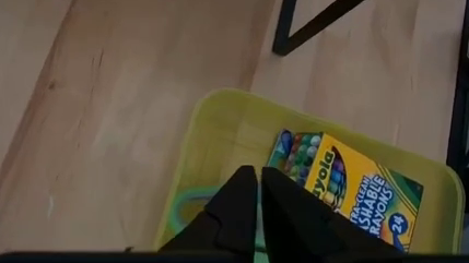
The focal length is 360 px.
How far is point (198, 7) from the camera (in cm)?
26.8
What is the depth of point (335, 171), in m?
0.25
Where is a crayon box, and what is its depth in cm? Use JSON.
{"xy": [348, 186], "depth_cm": 25.3}
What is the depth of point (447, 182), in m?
0.28
